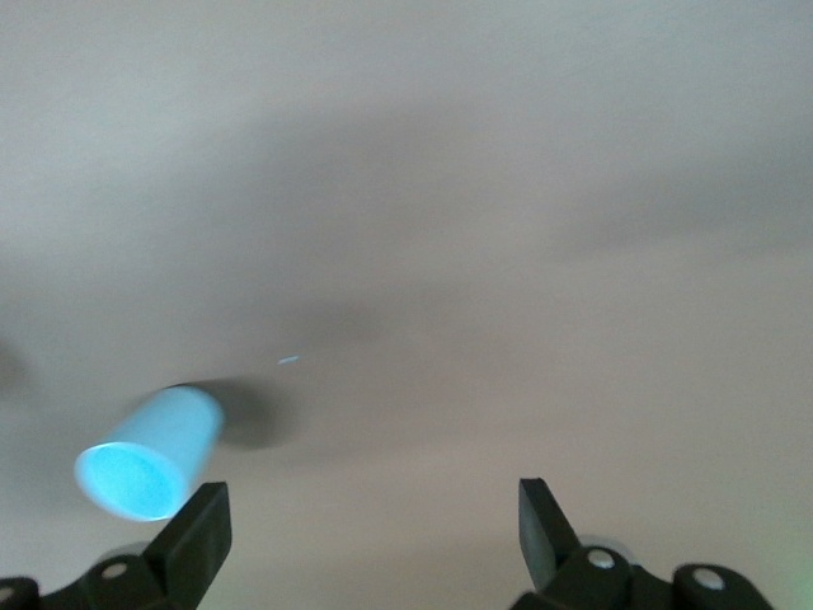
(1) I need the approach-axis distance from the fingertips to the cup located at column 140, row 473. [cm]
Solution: roughly 18.5 centimeters
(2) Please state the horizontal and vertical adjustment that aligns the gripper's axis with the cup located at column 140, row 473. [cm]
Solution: 18.4 centimeters to the left, then 8.4 centimeters down
